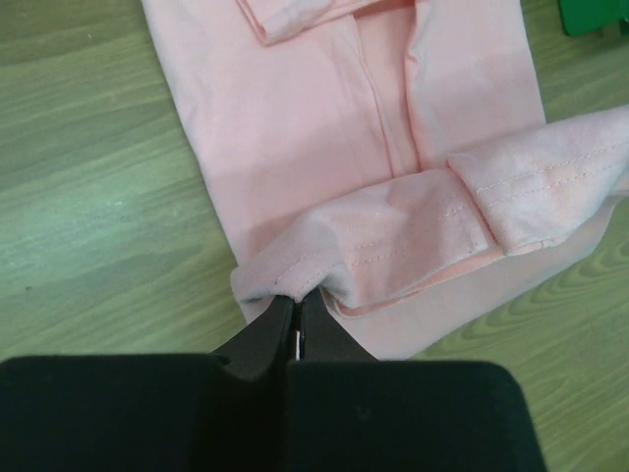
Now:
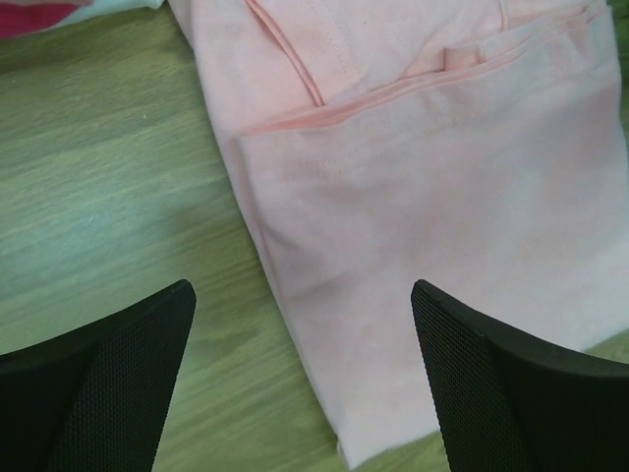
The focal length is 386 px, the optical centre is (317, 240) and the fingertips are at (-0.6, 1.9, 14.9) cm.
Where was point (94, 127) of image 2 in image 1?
[40, 43]
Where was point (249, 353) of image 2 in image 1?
[192, 268]
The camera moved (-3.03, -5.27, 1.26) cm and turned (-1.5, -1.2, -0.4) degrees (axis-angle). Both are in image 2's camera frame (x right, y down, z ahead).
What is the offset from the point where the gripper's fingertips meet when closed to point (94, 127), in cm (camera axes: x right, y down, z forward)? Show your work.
Same point in image 1: (40, 43)
Lens distortion: small
With the camera's turn undone = (40, 43) rotated by (1.5, 1.2, 0.4) degrees = (50, 31)
Disparity in y = 31 - 127 = -96 px
Pixels from centre = 31 - 240 = -209 px
Depth = (focal length * move down - pixels from centre * move ahead) / disparity = (386 * (-5.27) - (-209) * 1.26) / (-96) = (-2034.22 - (-263.34)) / (-96) = -1770.88 / (-96) = 18.4 cm
Right of the camera = (x - centre x) * depth / focal length = (94 - 317) * 18.4 / 386 = -10.6 cm
Down from the camera = (y - centre y) * depth / focal length = (127 - 240) * 18.4 / 386 = -5.4 cm
Offset = (right, down, depth) - fingertips = (-10.6, -5.4, 18.4) - (-0.6, 1.9, 14.9) = (-10.0, -7.3, 3.5) cm
Would closing now pinch that exact spot? no
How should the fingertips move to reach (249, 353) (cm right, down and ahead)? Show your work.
Same point in image 1: (192, 268)
Lens distortion: small
With the camera's turn undone = (192, 268) rotated by (1.5, 1.2, 0.4) degrees = (201, 257)
Disparity in y = 257 - 353 = -96 px
Pixels from centre = 257 - 240 = 17 px
Depth = (focal length * move down - pixels from centre * move ahead) / disparity = (386 * (-5.27) - 17 * 1.26) / (-96) = (-2034.22 - 21.42) / (-96) = -2055.64 / (-96) = 21.4 cm
Right of the camera = (x - centre x) * depth / focal length = (249 - 317) * 21.4 / 386 = -3.8 cm
Down from the camera = (y - centre y) * depth / focal length = (353 - 240) * 21.4 / 386 = 6.3 cm
Offset = (right, down, depth) - fingertips = (-3.8, 6.3, 21.4) - (-0.6, 1.9, 14.9) = (-3.2, 4.4, 6.5) cm
Would closing now pinch that exact spot? no
